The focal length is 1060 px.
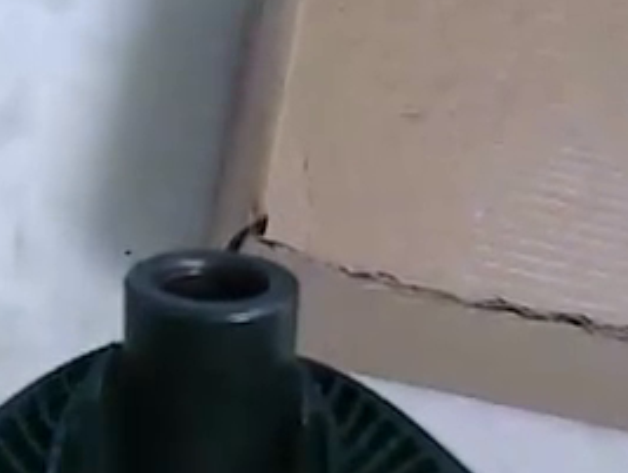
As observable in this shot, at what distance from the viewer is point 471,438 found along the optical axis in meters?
0.22

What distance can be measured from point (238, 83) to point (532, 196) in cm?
7.3

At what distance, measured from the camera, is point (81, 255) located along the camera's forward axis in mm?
213

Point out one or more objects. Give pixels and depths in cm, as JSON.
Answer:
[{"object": "black cylindrical sleeve", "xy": [210, 340], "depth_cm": 11.6}]

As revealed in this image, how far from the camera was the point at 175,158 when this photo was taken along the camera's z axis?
22.9 cm

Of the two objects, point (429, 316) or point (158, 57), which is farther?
point (158, 57)

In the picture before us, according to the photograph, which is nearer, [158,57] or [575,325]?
[575,325]

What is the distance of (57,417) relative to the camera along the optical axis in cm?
11.8

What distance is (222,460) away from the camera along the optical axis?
0.12 metres

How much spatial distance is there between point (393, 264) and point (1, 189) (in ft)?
0.28

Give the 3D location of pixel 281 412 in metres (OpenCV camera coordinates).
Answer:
(-0.004, 0.021, 0.124)

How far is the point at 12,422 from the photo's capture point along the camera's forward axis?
0.11 meters

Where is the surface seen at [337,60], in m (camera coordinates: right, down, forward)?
(0.006, -0.042, 0.250)

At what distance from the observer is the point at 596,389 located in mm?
206

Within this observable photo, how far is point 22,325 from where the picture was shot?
20.4cm

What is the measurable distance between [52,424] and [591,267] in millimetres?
158

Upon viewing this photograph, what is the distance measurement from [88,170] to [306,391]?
11.1cm

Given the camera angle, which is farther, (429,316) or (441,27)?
(441,27)
